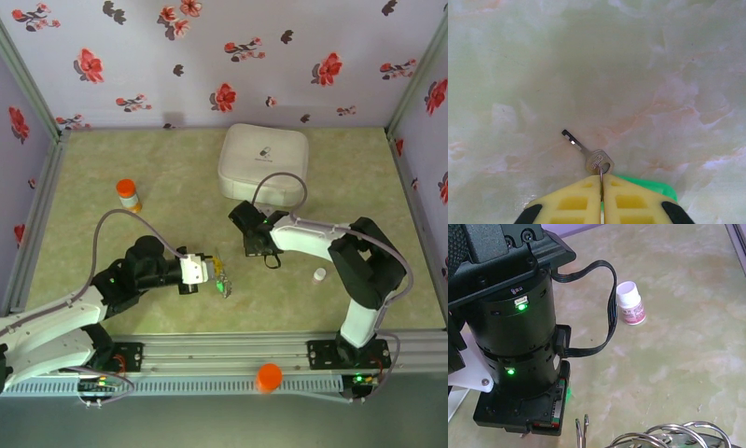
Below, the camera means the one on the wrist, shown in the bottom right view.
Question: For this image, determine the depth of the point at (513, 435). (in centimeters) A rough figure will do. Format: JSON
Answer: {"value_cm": 32}

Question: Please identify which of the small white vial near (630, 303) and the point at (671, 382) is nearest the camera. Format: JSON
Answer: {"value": "point at (671, 382)"}

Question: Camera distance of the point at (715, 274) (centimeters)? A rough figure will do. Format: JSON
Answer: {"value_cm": 40}

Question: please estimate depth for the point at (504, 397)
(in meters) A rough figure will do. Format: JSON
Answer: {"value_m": 0.22}

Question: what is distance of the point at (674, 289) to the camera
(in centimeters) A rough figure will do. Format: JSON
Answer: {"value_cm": 40}

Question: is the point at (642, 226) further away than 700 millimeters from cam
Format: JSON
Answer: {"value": false}

